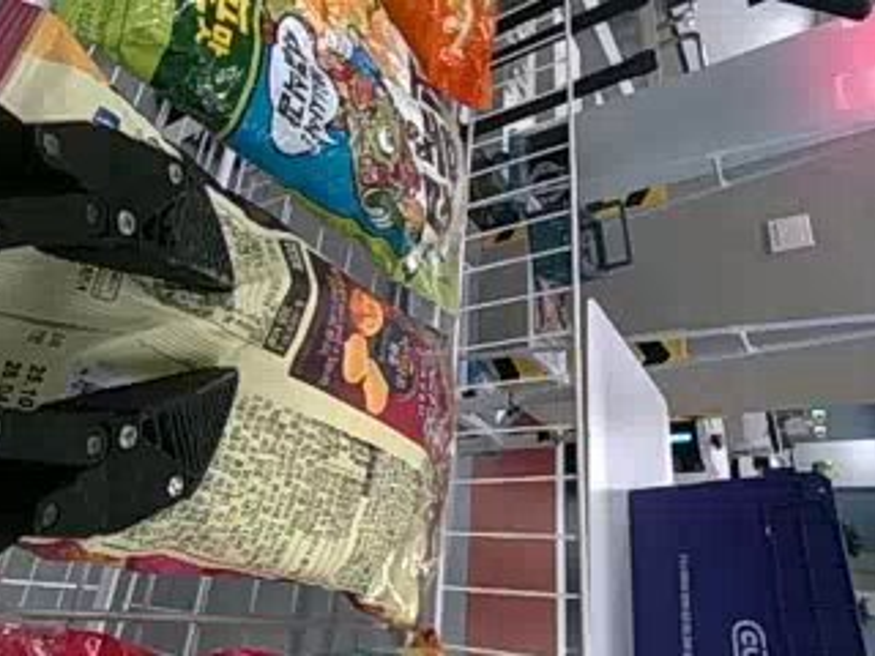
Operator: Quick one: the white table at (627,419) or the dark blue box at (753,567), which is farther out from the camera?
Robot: The white table
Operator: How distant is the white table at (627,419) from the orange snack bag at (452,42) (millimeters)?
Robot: 996 mm
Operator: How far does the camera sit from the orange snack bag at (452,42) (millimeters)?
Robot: 377 mm
